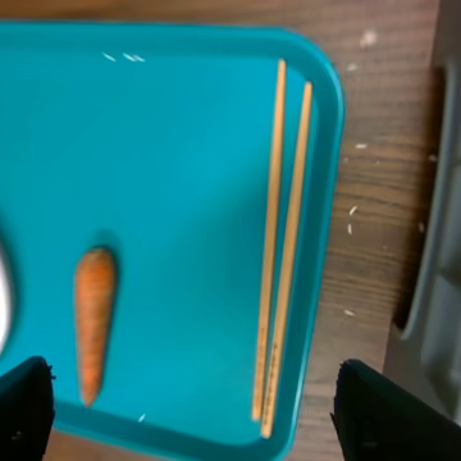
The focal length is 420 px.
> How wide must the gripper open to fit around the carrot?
approximately 2.3 cm
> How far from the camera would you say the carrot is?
approximately 28.5 cm
